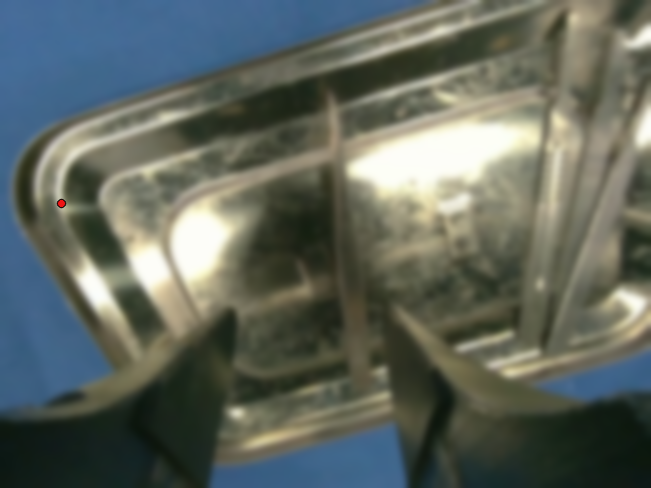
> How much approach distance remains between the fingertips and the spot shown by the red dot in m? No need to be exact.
roughly 0.03 m
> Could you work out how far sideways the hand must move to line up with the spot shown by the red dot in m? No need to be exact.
0.09 m left
